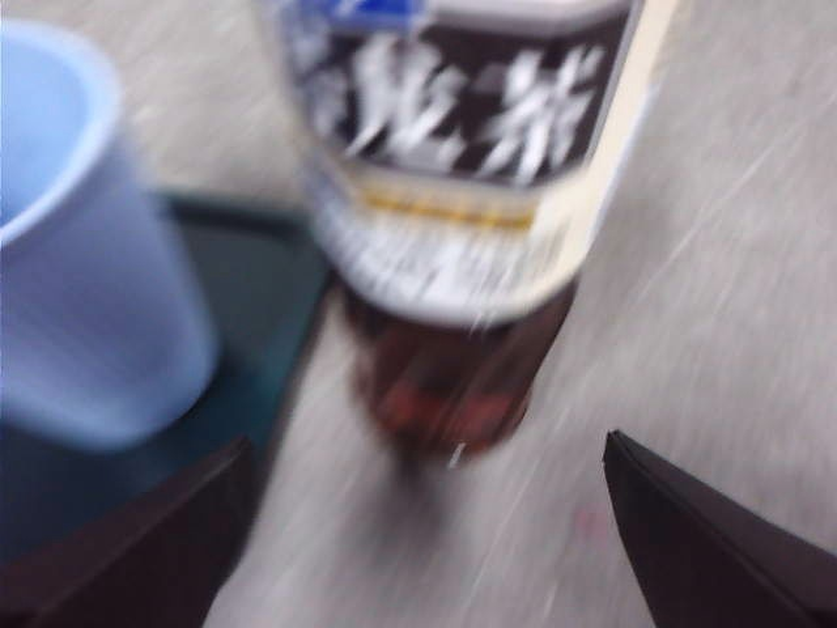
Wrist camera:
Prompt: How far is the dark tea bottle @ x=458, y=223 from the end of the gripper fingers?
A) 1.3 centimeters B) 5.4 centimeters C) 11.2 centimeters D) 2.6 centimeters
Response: B

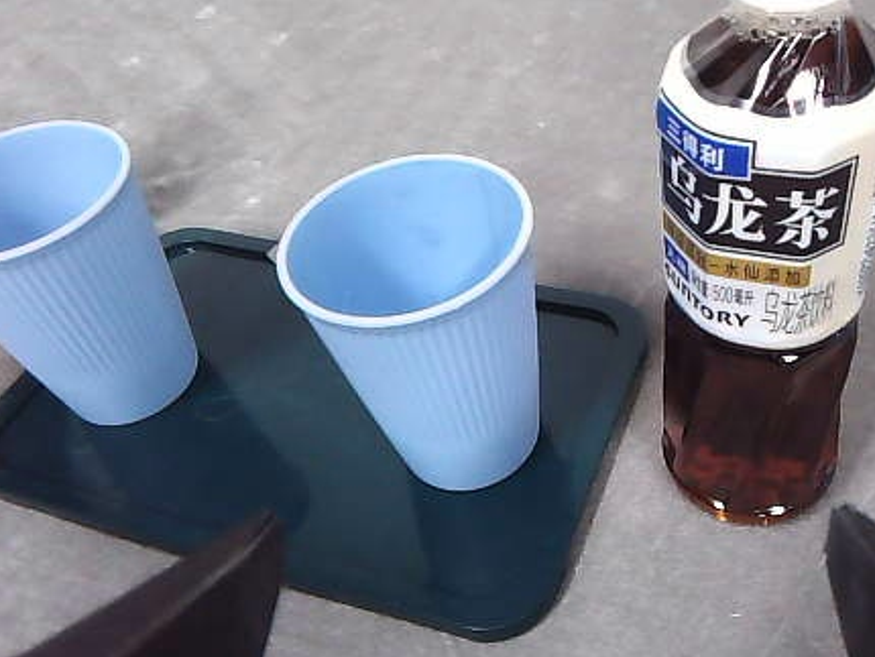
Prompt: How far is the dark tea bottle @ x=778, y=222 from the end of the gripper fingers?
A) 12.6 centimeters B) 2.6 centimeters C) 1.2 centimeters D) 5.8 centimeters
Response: A

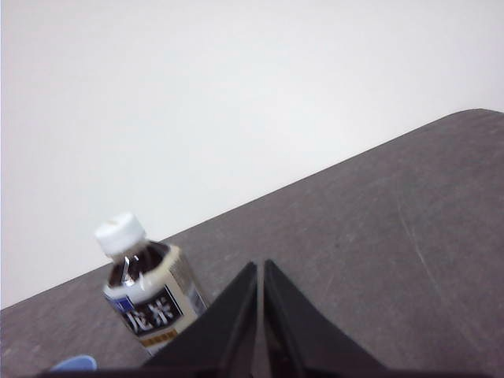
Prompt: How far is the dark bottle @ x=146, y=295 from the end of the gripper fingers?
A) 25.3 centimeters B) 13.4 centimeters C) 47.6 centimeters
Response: B

